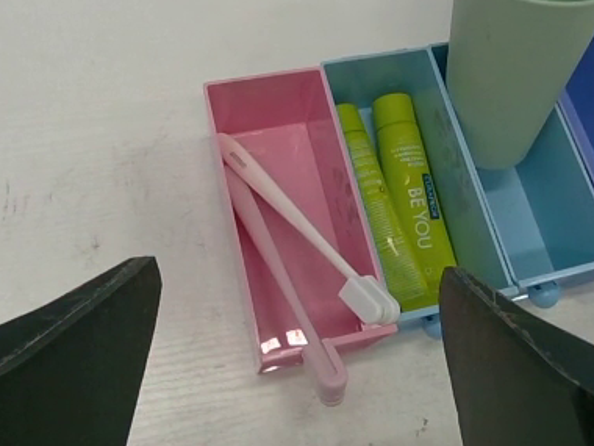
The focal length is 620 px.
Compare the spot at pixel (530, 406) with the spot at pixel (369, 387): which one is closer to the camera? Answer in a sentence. Between the spot at pixel (530, 406) and the spot at pixel (369, 387), the lens is nearest to the spot at pixel (530, 406).
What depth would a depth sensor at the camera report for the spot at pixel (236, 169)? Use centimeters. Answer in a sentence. The camera is separated from the spot at pixel (236, 169) by 39.7 centimeters.
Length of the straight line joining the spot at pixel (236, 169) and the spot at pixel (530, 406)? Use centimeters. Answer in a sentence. The Euclidean distance from the spot at pixel (236, 169) to the spot at pixel (530, 406) measures 32.7 centimeters.
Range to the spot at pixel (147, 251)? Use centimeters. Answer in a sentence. From the look of it, the spot at pixel (147, 251) is 39.8 centimeters from the camera.
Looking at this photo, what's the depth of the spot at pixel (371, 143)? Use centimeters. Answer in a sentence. The distance between the lens and the spot at pixel (371, 143) is 42.8 centimeters.
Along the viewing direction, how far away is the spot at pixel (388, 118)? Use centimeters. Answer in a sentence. The range from the camera to the spot at pixel (388, 118) is 41.4 centimeters.
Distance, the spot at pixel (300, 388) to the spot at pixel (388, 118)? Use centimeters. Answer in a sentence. The distance from the spot at pixel (300, 388) to the spot at pixel (388, 118) is 18.6 centimeters.
